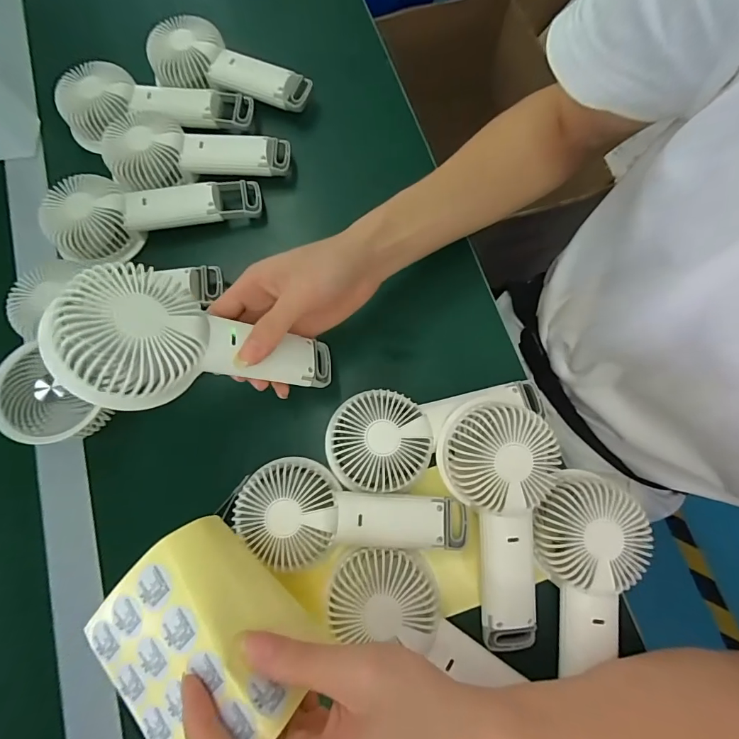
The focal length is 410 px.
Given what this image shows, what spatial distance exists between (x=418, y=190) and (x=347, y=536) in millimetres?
284

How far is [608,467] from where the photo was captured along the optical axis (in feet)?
1.391

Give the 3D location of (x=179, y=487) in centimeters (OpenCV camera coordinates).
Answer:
(-22.6, 14.0, 48.1)

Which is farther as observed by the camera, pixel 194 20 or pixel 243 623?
pixel 194 20

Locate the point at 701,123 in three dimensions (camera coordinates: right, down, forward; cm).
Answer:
(16.3, -12.1, 20.0)

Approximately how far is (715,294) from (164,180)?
46.0cm

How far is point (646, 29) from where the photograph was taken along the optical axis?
0.210m

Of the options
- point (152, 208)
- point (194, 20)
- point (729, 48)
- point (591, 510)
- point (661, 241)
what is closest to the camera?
point (729, 48)

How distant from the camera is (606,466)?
42.5 cm

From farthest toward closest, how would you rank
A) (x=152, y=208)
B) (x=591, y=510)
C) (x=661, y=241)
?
(x=152, y=208), (x=591, y=510), (x=661, y=241)

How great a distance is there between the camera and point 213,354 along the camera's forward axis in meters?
0.269

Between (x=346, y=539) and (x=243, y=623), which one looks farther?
(x=346, y=539)

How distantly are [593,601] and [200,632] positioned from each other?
0.264m

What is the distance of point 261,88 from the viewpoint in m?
0.438

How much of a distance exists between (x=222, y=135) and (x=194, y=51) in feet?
0.323

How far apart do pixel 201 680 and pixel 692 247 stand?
34.6 centimetres

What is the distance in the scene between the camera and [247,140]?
16.31 inches

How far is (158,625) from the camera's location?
21.4 centimetres

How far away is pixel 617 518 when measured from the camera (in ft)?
0.970

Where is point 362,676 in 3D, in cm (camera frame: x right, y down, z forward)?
(-0.4, 15.3, 20.2)

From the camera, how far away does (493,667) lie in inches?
11.59

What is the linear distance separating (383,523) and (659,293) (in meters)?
0.250

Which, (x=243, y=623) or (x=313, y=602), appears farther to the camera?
(x=313, y=602)
